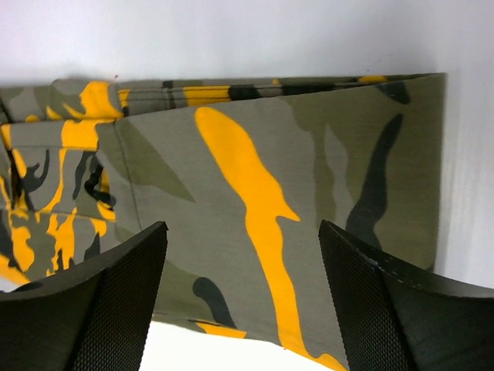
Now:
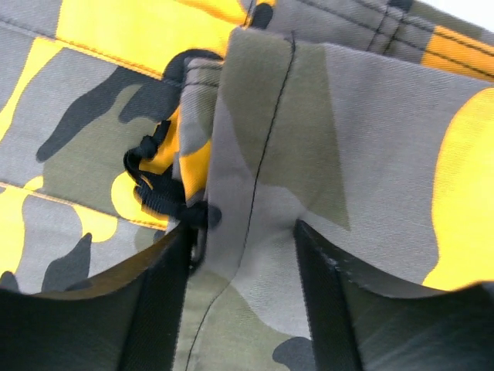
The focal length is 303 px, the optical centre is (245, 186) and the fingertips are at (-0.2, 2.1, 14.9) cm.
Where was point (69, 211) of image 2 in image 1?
[88, 222]
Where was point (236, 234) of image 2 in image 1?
[130, 210]
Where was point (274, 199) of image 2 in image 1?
[149, 193]
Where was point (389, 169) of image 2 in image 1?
[191, 160]
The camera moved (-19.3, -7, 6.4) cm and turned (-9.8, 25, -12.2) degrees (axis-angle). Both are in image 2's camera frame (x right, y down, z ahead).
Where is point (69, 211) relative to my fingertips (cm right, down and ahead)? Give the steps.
Same point in image 1: (88, 222)
Lens distortion: small
Without the rotation = (88, 222) rotated by (9.8, -25, 12.2) degrees = (-149, 105)
Disparity in x = -149 - 69 = -218 px
Pixels from centre = -149 - 245 = -394 px
Depth = (focal length · move right - pixels from centre · move ahead) / disparity = (303 · (-19.3) - (-394) · 6.4) / (-218) = (-5847.9 - (-2521.6)) / (-218) = -3326.3 / (-218) = 15.3 cm
Right of the camera = (x - centre x) · depth / focal length = (69 - 245) · 15.3 / 303 = -8.9 cm
Down from the camera = (y - centre y) · depth / focal length = (211 - 186) · 15.3 / 303 = 1.3 cm
Offset = (right, down, depth) - fingertips = (-8.9, 1.3, 15.3) - (-0.2, 2.1, 14.9) = (-8.7, -0.8, 0.4) cm
Would closing now pinch that exact spot? no
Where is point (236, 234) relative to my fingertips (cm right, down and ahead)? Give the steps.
Same point in image 1: (130, 210)
Lens distortion: small
Without the rotation = (130, 210) rotated by (9.8, -25, 12.2) degrees = (-65, 105)
Disparity in x = -65 - 236 = -301 px
Pixels from centre = -65 - 245 = -310 px
Depth = (focal length · move right - pixels from centre · move ahead) / disparity = (303 · (-19.3) - (-310) · 6.4) / (-301) = (-5847.9 - (-1984)) / (-301) = -3863.9 / (-301) = 12.8 cm
Right of the camera = (x - centre x) · depth / focal length = (236 - 245) · 12.8 / 303 = -0.4 cm
Down from the camera = (y - centre y) · depth / focal length = (234 - 186) · 12.8 / 303 = 2.0 cm
Offset = (right, down, depth) - fingertips = (-0.4, 2.0, 12.8) - (-0.2, 2.1, 14.9) = (-0.2, -0.1, -2.1) cm
Would closing now pinch that exact spot? maybe
